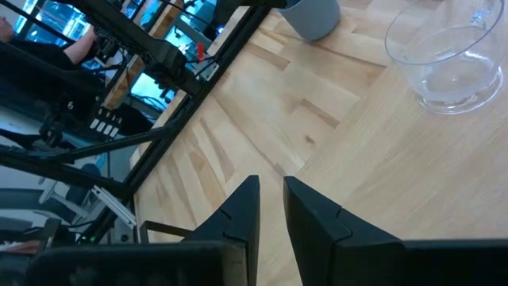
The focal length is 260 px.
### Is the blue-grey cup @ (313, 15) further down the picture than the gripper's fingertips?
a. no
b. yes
a

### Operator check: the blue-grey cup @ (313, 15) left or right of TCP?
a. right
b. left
a

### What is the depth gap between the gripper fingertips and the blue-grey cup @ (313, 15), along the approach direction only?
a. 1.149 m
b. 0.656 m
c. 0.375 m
c

